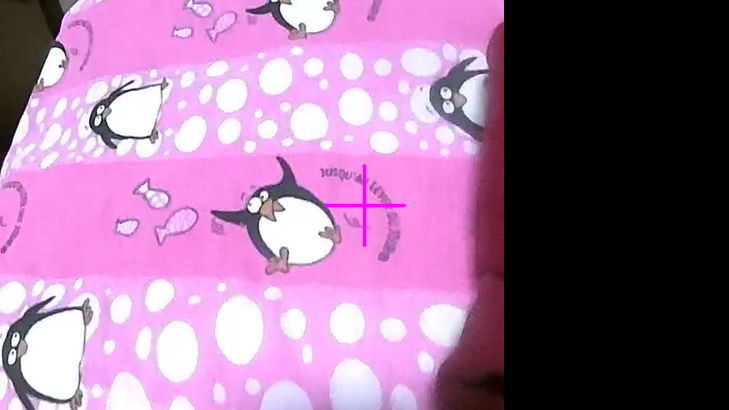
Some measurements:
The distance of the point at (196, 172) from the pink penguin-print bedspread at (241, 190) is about 2.8 cm.
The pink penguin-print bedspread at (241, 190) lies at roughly 20.0 cm from the camera.
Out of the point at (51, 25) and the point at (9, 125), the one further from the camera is the point at (9, 125).
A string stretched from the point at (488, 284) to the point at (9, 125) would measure 218.0 cm.
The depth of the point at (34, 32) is 150.9 cm.
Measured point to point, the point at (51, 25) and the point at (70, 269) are 163.7 cm apart.
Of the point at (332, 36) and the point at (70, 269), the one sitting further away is the point at (332, 36).
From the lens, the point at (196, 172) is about 21.5 cm away.
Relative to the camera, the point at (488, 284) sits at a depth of 12.4 cm.
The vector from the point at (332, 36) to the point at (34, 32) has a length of 166.5 cm.
